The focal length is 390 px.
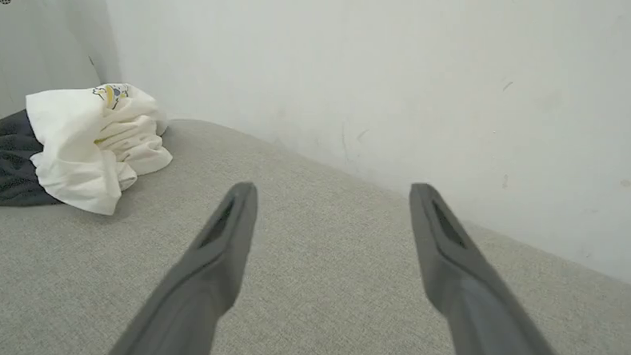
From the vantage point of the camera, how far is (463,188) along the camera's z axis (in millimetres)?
559

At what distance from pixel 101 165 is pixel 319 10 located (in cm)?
38.9

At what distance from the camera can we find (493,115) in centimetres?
49.3

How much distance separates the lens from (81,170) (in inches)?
14.68

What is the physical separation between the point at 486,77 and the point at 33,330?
0.514 metres

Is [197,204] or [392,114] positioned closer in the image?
[197,204]

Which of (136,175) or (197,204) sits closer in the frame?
(197,204)

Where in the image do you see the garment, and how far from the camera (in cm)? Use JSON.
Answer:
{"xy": [74, 149], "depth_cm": 38.4}

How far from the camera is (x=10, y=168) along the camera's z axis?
41.3 centimetres

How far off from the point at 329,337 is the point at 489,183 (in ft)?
1.211

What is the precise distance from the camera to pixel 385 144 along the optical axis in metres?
0.621

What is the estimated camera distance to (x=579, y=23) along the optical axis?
15.63 inches

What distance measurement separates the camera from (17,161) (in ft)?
1.376

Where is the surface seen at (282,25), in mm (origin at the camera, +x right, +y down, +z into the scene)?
(-54, -257, 666)

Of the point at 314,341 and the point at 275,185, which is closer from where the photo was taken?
the point at 314,341

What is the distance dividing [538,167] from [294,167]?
0.312 meters

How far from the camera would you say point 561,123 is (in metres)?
0.445

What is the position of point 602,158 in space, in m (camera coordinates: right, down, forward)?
(0.331, -0.022, 0.429)
